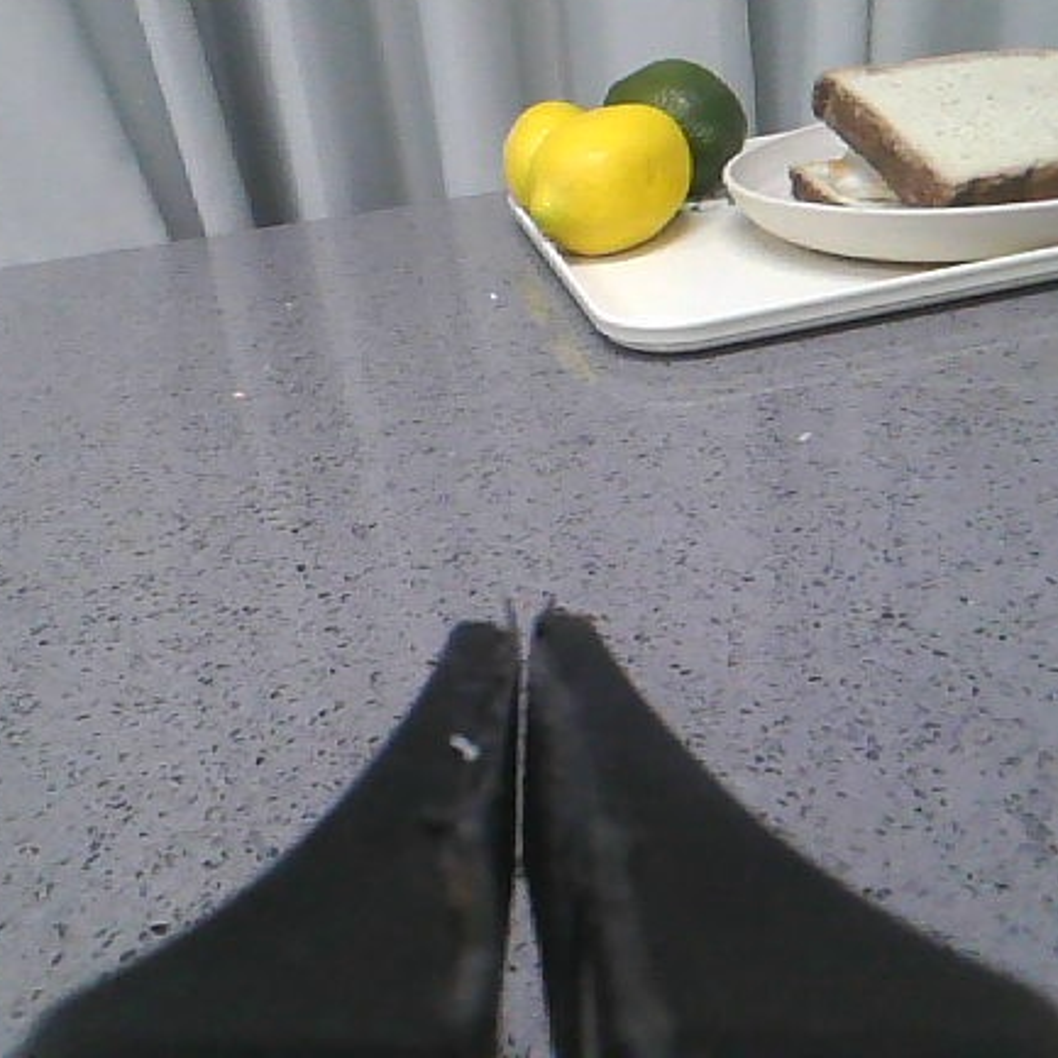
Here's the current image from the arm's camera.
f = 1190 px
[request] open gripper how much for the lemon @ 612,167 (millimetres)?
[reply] 70
